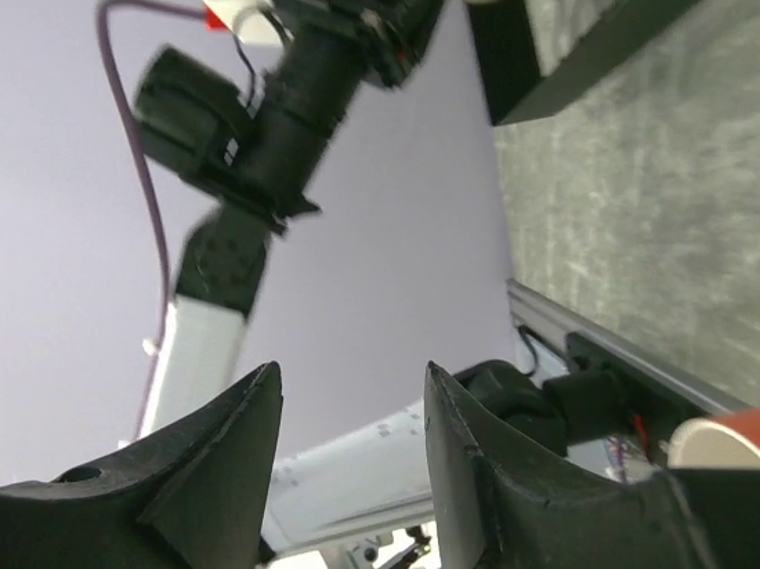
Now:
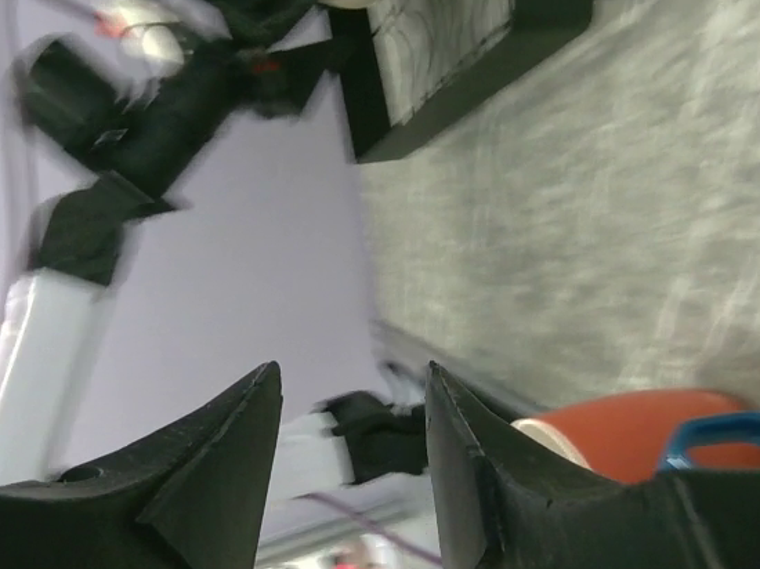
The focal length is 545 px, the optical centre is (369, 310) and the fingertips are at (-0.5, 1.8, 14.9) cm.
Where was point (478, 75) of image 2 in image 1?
out of view
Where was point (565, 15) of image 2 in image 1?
out of view
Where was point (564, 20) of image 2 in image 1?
out of view
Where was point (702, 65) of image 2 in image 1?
out of view
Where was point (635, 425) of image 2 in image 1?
out of view
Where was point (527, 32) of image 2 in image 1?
out of view
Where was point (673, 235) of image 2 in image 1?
out of view
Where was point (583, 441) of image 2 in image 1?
out of view
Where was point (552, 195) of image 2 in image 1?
[744, 130]
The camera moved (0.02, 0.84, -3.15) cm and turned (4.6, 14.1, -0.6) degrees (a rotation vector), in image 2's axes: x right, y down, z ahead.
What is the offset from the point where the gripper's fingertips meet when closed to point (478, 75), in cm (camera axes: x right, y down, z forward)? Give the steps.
In image 1: out of view, so can't triangulate
Depth by eye ≈ 31.8 cm
Right of the camera = (x - centre x) * depth / focal length = (478 - 369) * 31.8 / 545 = 6.4 cm
Down from the camera = (y - centre y) * depth / focal length = (75 - 310) * 31.8 / 545 = -13.7 cm
From the fingertips = (right, down, depth) - fingertips = (6.4, -13.7, 31.8) - (-0.5, 1.8, 14.9) = (6.9, -15.5, 16.9) cm
Between the fingers? no
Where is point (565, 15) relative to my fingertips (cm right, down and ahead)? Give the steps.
In image 1: out of view, so can't triangulate
Depth by eye ≈ 26.4 cm
Right of the camera ≈ 9.6 cm
Down from the camera ≈ -14.5 cm
From the fingertips = (right, down, depth) - fingertips = (9.6, -14.5, 26.4) - (-0.5, 1.8, 14.9) = (10.1, -16.3, 11.5) cm
Between the fingers? no
